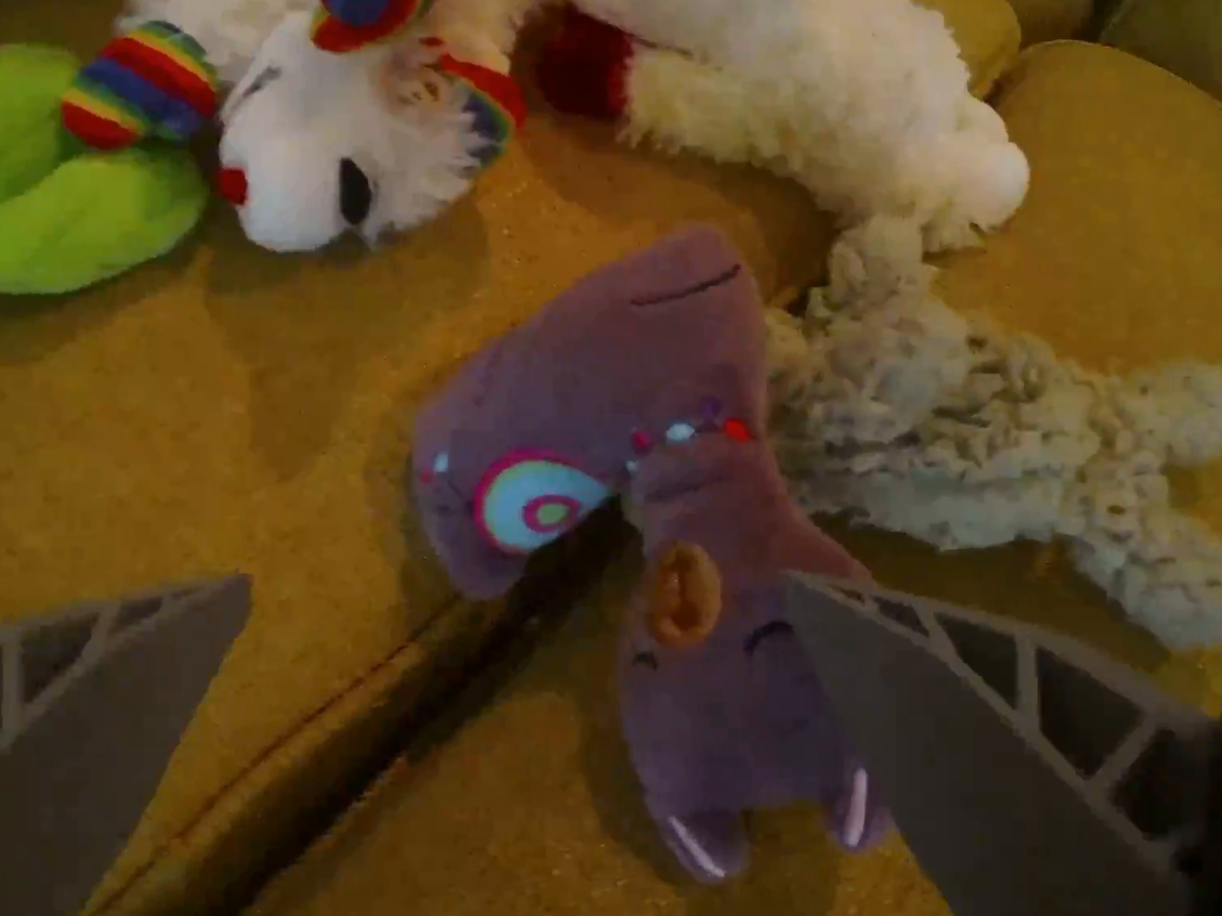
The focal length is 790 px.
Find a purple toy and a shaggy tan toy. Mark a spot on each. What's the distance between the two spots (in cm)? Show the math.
Purple toy: at (618, 429), depth ≈ 13.7 cm
Shaggy tan toy: at (977, 438), depth ≈ 14.0 cm
Difference in the image plane ≈ 6.8 cm
Depth difference = 14.0 - 13.7 = 0.3 cm
Total distance = √(difference in the image plane² + depth difference²) = √(6.8² + 0.3²) = 6.8 cm
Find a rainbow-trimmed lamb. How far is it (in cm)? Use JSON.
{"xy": [326, 136], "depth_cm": 16.3}
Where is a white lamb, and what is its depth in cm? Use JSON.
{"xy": [765, 59], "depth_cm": 20.9}
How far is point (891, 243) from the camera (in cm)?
16.1
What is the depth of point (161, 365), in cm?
17.2
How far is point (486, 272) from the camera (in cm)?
20.7
